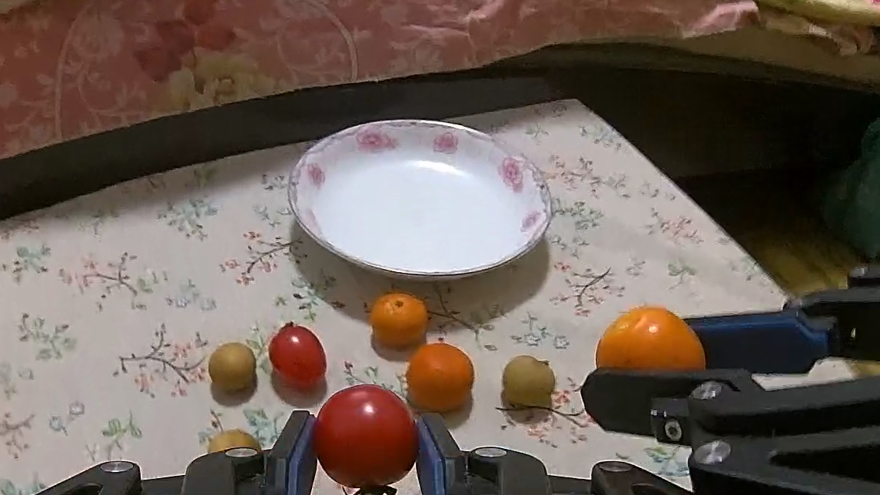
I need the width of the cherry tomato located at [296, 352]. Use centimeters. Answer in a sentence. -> To fit around the cherry tomato located at [296, 352], the fingers should spread 3.5 centimeters.
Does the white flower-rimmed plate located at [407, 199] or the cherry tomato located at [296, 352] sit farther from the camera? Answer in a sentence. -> Of the pair the white flower-rimmed plate located at [407, 199] and the cherry tomato located at [296, 352], the one farther out is the white flower-rimmed plate.
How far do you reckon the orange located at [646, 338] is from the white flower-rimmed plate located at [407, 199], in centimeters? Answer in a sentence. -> A straight line from the orange located at [646, 338] to the white flower-rimmed plate located at [407, 199] would be 29.7 centimeters long.
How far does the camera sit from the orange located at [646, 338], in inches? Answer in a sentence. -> The orange located at [646, 338] has a depth from the camera of 5.8 inches.
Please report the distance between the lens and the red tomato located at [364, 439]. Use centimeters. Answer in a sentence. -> The estimated depth of the red tomato located at [364, 439] from the camera is 14.2 centimeters.
